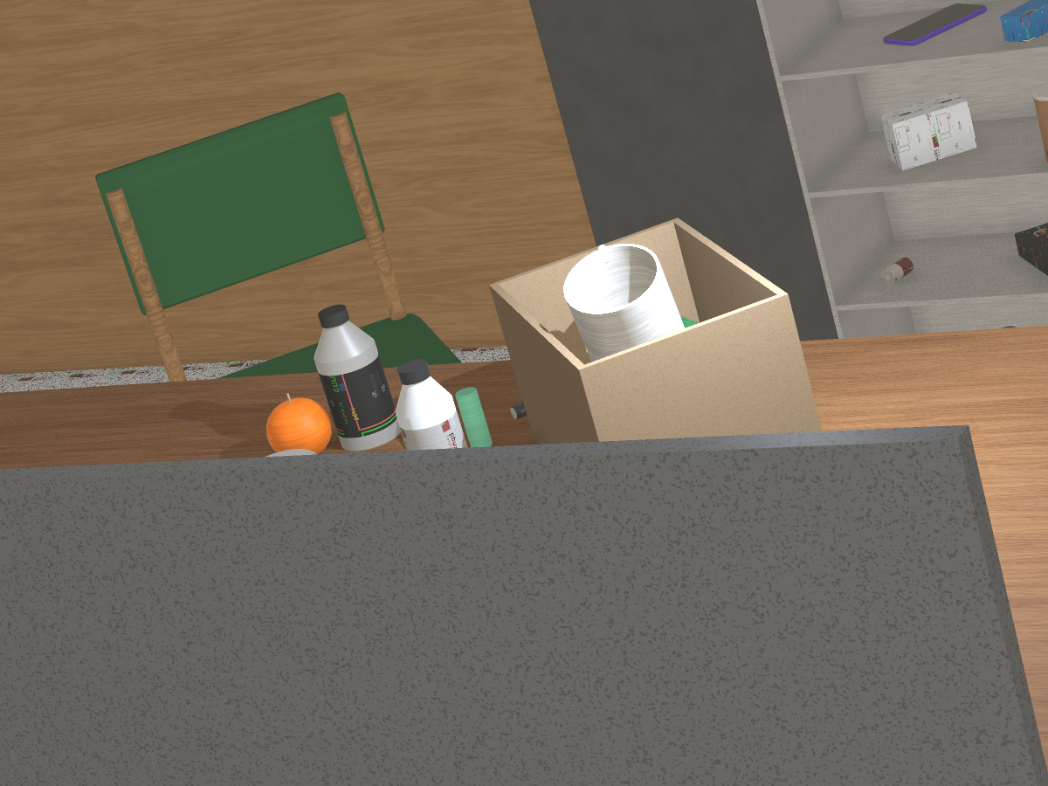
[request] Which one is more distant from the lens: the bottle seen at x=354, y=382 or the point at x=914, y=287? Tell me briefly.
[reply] The point at x=914, y=287 is the farther one.
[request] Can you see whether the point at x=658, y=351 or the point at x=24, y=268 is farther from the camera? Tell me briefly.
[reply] The point at x=24, y=268, it's more distant.
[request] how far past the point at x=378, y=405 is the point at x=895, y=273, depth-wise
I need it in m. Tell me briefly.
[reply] Approximately 1.47 m.
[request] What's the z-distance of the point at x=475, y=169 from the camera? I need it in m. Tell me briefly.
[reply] Looks like 5.50 m.
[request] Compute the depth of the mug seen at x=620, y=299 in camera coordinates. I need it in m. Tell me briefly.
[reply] It's 2.54 m away.
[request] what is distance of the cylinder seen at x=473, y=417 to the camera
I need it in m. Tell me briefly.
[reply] Around 2.72 m.
